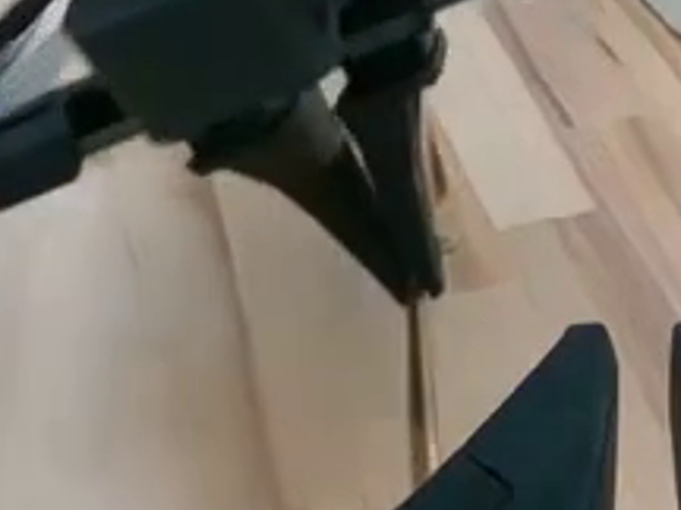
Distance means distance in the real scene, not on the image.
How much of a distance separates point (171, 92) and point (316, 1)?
3.7 centimetres

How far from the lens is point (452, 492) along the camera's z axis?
0.228 feet

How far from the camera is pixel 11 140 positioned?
28.5cm

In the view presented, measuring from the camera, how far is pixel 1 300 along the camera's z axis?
0.359 meters

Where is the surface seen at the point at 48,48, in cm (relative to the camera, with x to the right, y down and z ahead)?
(-11.5, -8.5, 44.3)

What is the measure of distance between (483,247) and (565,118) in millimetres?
87

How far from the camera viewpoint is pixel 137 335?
34.6 centimetres

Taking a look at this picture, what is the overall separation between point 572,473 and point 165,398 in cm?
26.7

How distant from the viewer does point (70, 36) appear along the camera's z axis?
22.0cm

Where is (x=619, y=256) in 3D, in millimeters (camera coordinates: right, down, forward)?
(101, 1, 360)

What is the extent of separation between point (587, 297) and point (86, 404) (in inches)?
6.36

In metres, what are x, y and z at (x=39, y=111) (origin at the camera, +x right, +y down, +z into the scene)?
(-0.076, -0.038, 0.286)

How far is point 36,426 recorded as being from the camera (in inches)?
12.73

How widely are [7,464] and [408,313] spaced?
124 mm

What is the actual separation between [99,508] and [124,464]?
0.014 m

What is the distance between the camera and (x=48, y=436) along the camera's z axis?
320mm

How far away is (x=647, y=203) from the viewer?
380 mm

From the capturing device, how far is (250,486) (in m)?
0.303
